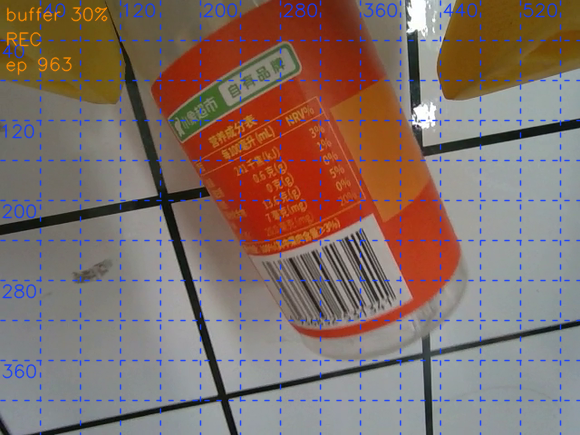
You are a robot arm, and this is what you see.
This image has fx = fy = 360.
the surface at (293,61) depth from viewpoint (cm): 7.1
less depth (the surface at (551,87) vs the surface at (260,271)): surface at (260,271)
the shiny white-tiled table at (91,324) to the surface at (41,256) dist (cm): 3.5
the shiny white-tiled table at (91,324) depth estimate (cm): 15.0
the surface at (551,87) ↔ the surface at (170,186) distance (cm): 15.1
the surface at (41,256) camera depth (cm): 13.8
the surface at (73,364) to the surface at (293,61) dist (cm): 15.9
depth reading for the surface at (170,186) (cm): 13.4
